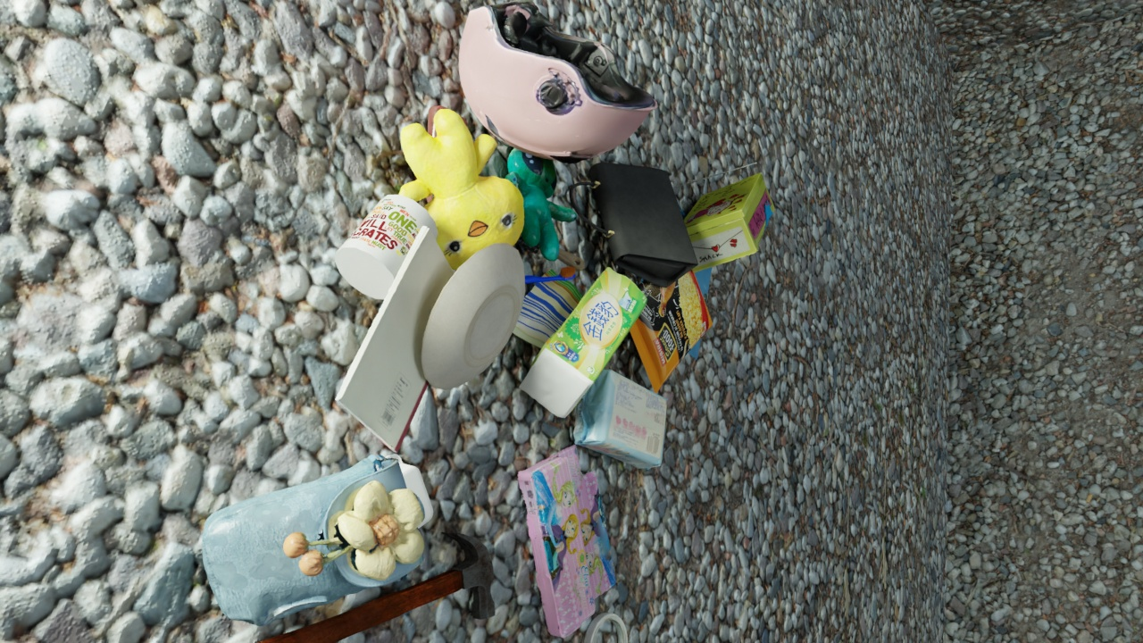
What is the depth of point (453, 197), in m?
0.91
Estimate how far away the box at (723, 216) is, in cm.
138.9
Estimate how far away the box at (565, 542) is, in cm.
112.8
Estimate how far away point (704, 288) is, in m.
1.38
